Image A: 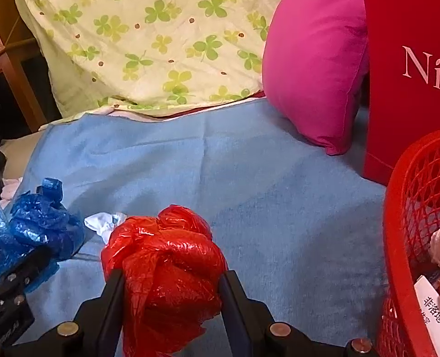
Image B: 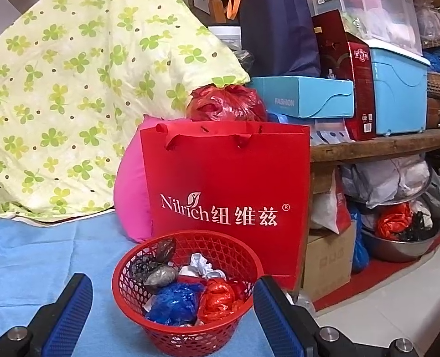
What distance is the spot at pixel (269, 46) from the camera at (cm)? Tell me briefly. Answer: Somewhere near 84.3 cm.
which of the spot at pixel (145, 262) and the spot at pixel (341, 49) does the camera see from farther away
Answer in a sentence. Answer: The spot at pixel (341, 49) is more distant.
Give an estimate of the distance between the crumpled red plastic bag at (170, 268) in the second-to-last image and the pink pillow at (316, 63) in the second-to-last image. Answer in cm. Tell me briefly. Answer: About 43.2 cm, straight-line.
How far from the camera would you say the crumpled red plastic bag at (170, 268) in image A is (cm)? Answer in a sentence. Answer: That's 10.6 cm.
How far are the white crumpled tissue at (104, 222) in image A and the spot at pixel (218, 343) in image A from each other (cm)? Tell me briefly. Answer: Estimated: 24.5 cm.
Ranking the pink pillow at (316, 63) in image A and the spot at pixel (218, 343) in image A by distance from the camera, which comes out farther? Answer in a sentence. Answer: It would be the pink pillow at (316, 63) in image A.
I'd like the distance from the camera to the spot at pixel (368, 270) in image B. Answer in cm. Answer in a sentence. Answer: That's 122.5 cm.
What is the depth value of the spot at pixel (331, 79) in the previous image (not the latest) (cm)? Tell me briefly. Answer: Around 41.0 cm.
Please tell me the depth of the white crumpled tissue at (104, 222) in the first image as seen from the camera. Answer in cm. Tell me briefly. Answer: Looks like 37.6 cm.
